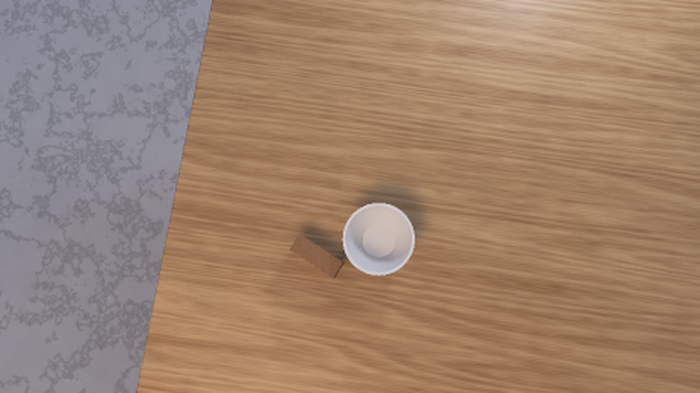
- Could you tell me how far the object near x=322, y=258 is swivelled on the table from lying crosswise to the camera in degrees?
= 33
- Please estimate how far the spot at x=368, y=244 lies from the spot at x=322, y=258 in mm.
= 71
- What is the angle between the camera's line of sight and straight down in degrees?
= 7
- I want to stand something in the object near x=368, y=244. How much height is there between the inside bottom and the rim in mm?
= 44
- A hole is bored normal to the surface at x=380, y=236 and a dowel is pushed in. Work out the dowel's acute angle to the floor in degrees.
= 90
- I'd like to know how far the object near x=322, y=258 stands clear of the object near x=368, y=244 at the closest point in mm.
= 14
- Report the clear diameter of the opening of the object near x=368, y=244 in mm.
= 91
